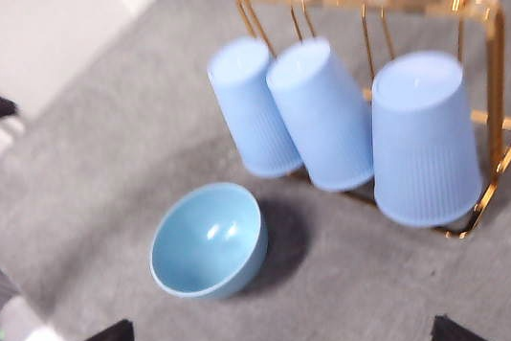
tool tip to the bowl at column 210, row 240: 342 mm
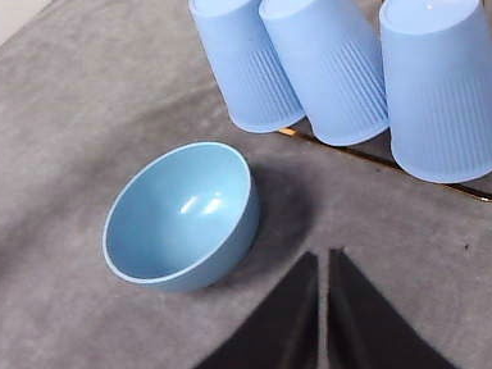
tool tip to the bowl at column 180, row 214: 369 mm
